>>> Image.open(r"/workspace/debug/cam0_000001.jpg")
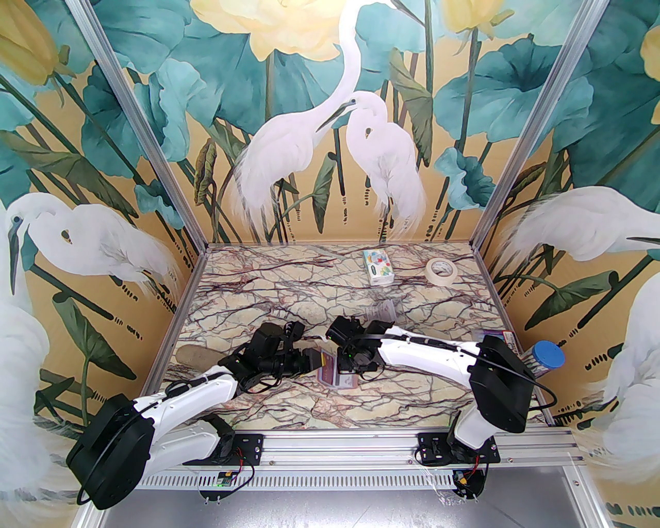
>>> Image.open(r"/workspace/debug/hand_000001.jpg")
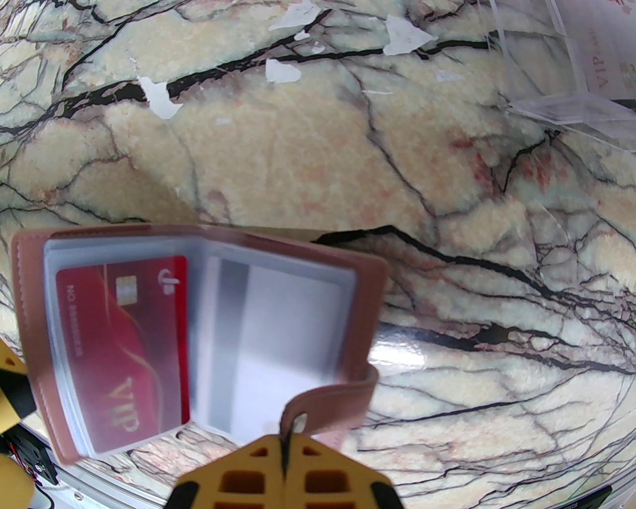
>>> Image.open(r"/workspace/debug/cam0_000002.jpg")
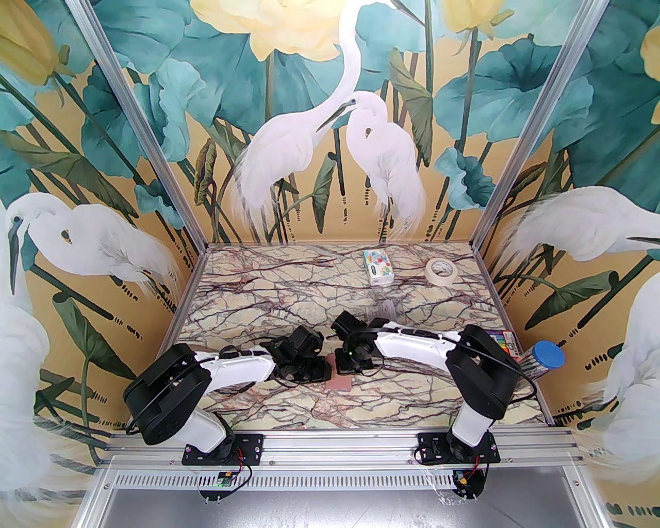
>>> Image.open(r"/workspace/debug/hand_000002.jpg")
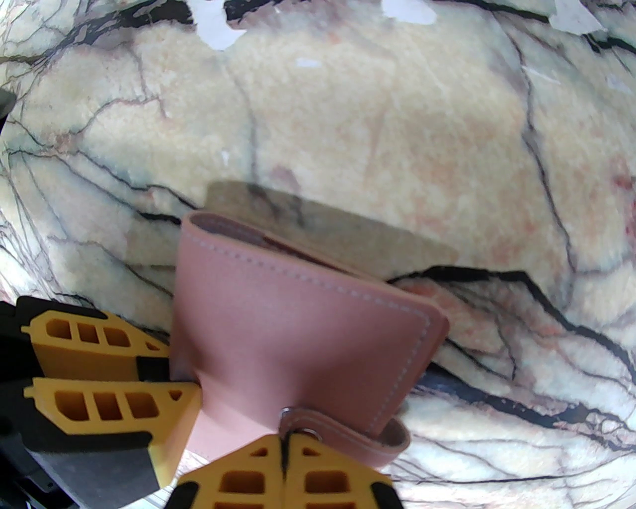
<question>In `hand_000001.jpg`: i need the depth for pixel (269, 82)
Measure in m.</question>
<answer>roughly 0.123 m</answer>
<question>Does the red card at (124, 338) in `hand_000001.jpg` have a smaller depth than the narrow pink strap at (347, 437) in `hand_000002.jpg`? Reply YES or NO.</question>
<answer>NO</answer>
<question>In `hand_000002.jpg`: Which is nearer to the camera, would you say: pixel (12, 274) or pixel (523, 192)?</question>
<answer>pixel (523, 192)</answer>
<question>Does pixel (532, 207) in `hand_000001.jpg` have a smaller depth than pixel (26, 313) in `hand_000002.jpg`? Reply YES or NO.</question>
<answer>NO</answer>
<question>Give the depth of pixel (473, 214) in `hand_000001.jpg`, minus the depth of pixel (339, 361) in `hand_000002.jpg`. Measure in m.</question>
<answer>0.038 m</answer>
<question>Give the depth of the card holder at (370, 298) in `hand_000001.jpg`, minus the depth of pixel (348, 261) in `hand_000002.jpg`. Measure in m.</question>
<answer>0.037 m</answer>
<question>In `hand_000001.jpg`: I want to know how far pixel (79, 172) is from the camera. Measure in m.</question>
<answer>roughly 0.145 m</answer>
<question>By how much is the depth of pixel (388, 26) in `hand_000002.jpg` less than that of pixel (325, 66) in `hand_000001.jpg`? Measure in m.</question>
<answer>0.052 m</answer>
